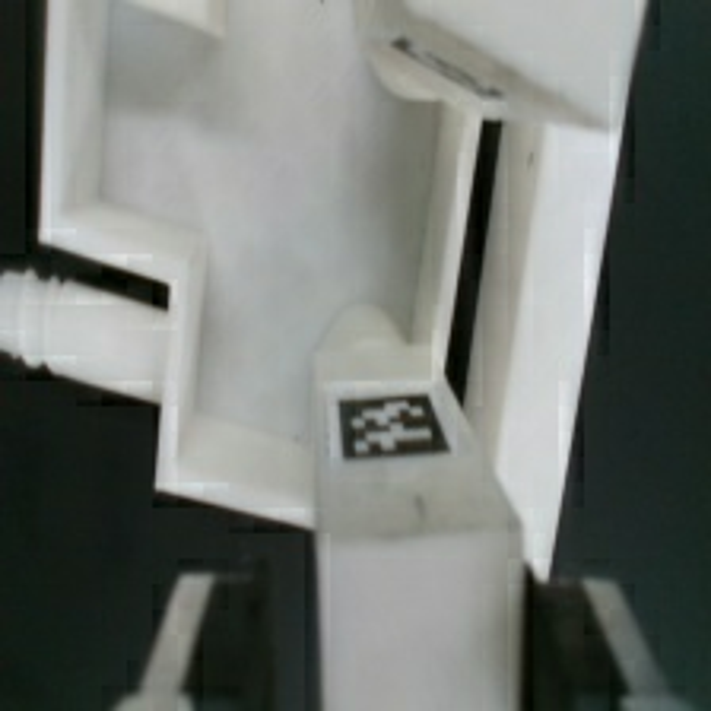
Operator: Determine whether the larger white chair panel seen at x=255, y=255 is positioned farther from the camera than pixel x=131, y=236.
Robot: Yes.
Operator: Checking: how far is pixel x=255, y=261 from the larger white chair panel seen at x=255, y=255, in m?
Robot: Approximately 0.001 metres.
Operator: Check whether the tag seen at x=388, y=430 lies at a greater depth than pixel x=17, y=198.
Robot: No.
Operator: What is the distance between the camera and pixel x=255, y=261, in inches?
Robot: Approximately 6.0 inches.
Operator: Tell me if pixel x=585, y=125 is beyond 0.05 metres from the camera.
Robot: Yes.
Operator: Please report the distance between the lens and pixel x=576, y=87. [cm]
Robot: Approximately 6.5 centimetres.
